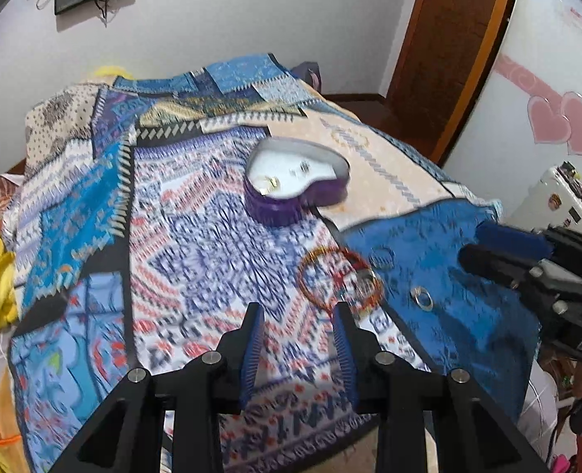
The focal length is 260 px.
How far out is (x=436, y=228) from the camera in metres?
0.208

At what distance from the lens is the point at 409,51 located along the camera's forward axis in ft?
4.792

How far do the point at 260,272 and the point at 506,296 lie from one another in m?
0.229

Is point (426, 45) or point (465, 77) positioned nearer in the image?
point (465, 77)

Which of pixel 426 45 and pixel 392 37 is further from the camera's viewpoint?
pixel 392 37

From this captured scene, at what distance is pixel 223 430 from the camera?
9.3 cm

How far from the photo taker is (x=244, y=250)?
197 mm

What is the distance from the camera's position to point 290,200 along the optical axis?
0.202 metres

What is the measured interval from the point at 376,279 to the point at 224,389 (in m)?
0.150

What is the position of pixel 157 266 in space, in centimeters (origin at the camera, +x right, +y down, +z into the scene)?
(-9.7, 2.1, 16.7)

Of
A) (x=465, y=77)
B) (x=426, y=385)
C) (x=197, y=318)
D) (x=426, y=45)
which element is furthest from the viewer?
(x=426, y=45)

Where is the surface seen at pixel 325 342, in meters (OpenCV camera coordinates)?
(0.022, 0.068, 0.152)

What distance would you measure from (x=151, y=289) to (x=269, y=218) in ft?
0.362

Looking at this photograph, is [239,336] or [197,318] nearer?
[239,336]

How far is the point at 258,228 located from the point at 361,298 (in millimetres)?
103

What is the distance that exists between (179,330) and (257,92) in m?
0.626

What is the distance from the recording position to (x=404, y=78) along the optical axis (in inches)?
64.44

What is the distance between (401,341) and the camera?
15.1 centimetres

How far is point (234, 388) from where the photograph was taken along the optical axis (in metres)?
0.066

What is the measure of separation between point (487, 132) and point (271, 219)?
3.871ft

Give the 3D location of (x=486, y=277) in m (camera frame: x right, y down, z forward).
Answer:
(0.110, 0.022, 0.111)

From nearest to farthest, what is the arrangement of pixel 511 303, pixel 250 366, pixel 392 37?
pixel 250 366
pixel 511 303
pixel 392 37

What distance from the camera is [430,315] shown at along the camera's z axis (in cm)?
16.5
